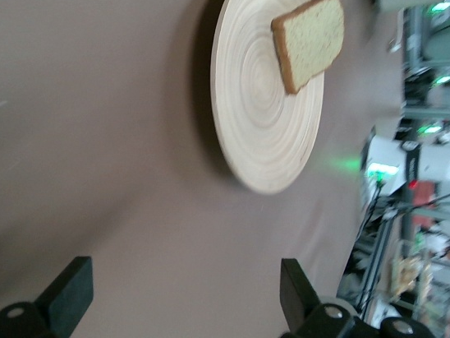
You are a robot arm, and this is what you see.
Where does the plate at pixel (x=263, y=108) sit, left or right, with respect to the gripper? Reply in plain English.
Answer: I'd say right.
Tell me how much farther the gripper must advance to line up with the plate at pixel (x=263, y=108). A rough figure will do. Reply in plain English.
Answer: 29 cm in the pointing direction.
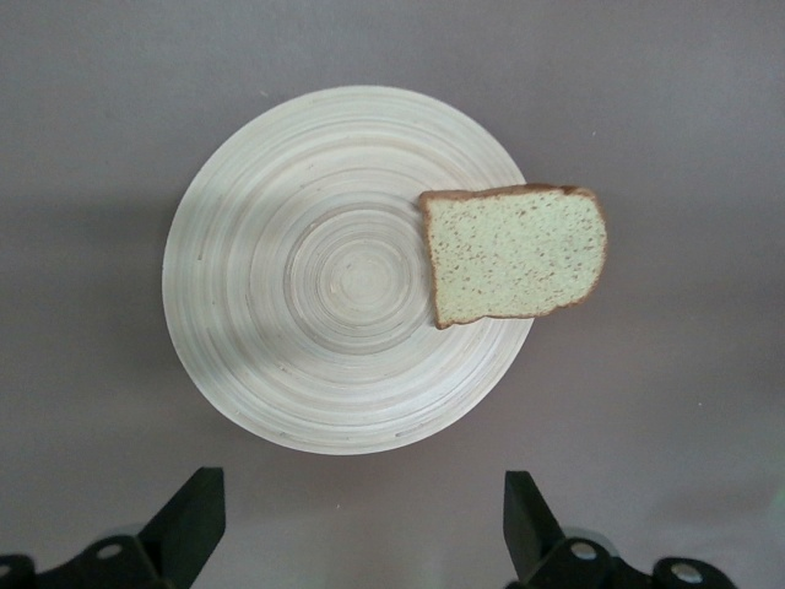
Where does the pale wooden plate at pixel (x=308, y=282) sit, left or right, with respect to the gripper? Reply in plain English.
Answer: I'd say left.
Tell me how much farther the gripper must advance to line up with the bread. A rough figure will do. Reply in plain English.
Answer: 22 cm in the pointing direction.
